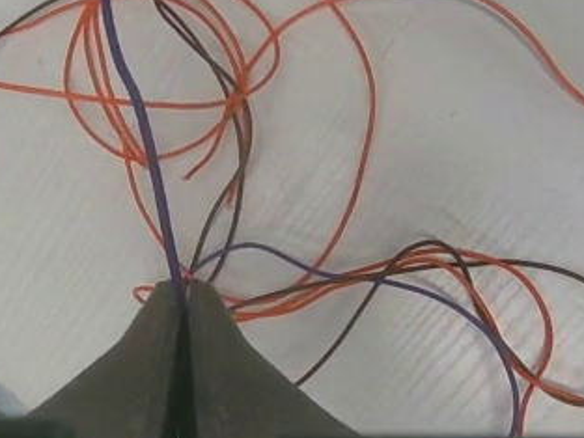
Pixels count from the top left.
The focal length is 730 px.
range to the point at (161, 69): 284 mm
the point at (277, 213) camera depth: 279 mm
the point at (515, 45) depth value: 272 mm
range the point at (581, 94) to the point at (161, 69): 153 mm
